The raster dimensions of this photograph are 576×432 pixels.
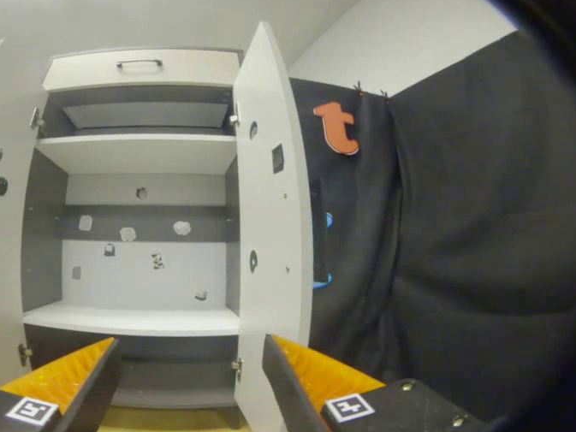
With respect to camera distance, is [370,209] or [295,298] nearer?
[295,298]

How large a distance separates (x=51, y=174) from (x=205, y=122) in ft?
1.721

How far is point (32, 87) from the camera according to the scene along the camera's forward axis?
1.177 feet

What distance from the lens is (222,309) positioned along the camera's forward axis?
30.47 inches

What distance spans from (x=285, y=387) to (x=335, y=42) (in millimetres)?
2426

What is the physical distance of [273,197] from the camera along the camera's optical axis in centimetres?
40.0

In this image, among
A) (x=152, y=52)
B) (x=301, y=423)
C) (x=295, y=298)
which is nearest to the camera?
(x=301, y=423)

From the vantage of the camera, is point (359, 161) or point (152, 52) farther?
point (359, 161)

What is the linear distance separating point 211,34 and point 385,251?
2113mm

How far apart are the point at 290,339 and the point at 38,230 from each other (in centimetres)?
66.7

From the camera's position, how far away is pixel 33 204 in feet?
1.482

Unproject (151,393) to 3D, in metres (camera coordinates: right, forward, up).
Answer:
(-0.287, 0.477, -0.501)

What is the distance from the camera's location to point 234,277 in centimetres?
69.1

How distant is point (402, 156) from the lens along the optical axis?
49.51 inches

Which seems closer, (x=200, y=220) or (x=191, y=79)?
(x=191, y=79)

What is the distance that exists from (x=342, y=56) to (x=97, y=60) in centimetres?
180.7

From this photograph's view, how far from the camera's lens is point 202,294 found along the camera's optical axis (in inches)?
31.82

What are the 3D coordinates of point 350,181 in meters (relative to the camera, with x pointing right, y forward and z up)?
(0.280, 1.174, 0.165)

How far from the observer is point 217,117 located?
79.9 centimetres

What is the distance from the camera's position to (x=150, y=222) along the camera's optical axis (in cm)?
77.7

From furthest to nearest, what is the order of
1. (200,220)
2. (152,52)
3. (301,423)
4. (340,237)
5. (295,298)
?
(340,237)
(200,220)
(152,52)
(295,298)
(301,423)

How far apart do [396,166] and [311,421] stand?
135.8 cm

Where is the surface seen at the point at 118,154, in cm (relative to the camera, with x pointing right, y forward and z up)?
(-43.6, 60.7, 19.7)
